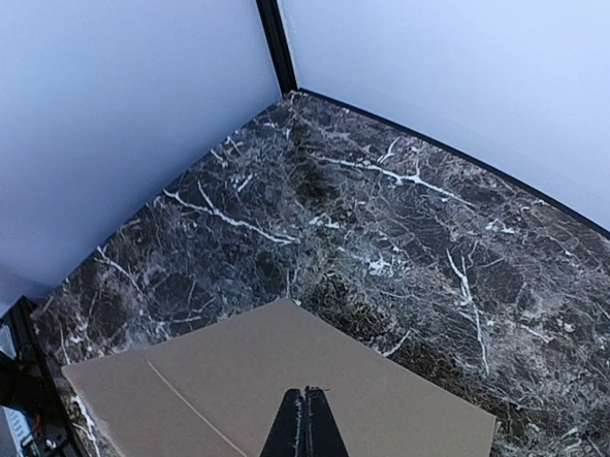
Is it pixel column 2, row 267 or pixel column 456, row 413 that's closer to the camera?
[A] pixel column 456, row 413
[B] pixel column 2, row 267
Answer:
[A] pixel column 456, row 413
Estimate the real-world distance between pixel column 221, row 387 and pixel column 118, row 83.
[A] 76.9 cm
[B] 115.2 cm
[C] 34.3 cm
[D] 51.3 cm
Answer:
[D] 51.3 cm
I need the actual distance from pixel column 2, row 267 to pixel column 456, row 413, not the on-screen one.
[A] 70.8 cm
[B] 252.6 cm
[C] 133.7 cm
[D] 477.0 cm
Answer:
[A] 70.8 cm
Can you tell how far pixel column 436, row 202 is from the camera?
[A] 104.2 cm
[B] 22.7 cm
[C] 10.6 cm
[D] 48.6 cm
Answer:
[D] 48.6 cm
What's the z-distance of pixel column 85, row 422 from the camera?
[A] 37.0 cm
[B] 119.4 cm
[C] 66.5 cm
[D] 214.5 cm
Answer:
[A] 37.0 cm
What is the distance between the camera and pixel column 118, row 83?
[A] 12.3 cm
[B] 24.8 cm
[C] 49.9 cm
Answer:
[C] 49.9 cm
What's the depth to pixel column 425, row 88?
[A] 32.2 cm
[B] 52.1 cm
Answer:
[B] 52.1 cm
